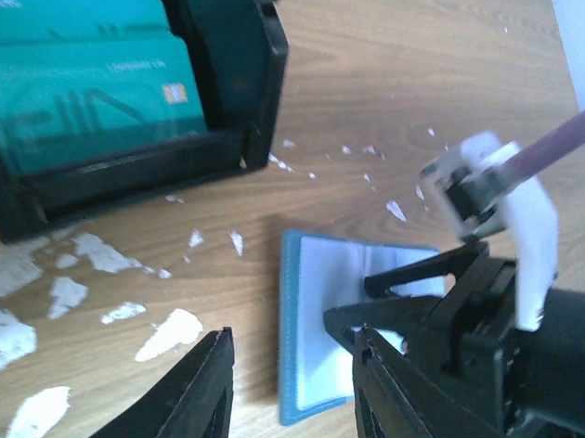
Relative to the camera, point [534, 61] sits at a depth of 18.1 in.
Relative to the camera, point [498, 355] sits at a depth of 5.1 in.
Relative to the camera, point [502, 47] sits at a depth of 16.6 in.
Relative to the camera, point [67, 156] sits at a depth of 6.3 in.
